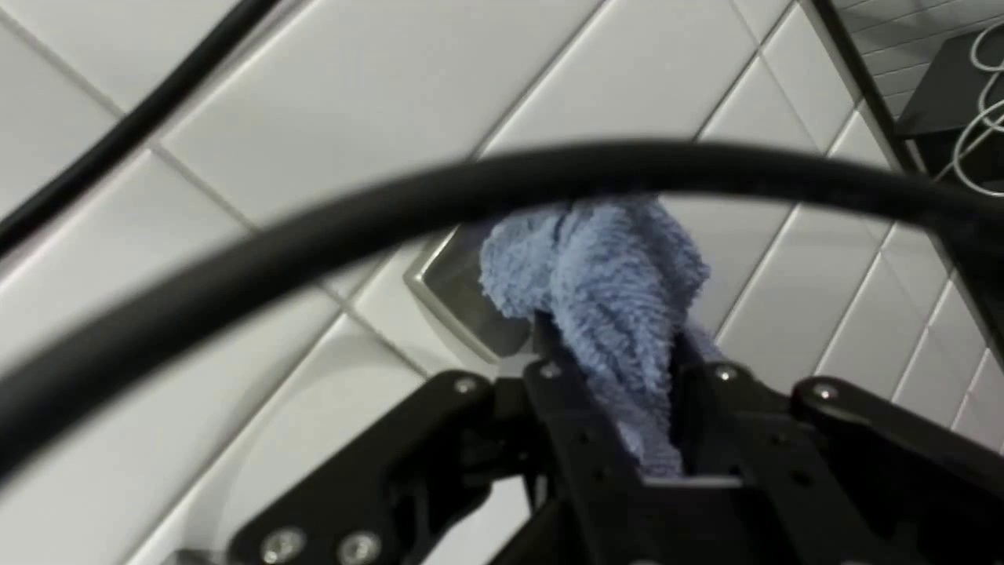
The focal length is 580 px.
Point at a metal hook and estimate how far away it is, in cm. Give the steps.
Location: (471, 301)
Edge pixels: (440, 248), (518, 350)
Span in pixels = sqrt((518 - 440)^2 + (350 - 248)^2) = 128 px
Actual span ≈ 5.0 cm
Depth = focal length * actual span / span in pixels = 580 * 5.0 / 128 = 22.7 cm
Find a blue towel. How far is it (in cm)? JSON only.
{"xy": [612, 283], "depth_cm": 14.2}
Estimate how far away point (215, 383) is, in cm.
19.0
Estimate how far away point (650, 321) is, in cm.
14.3
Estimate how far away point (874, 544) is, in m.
0.073
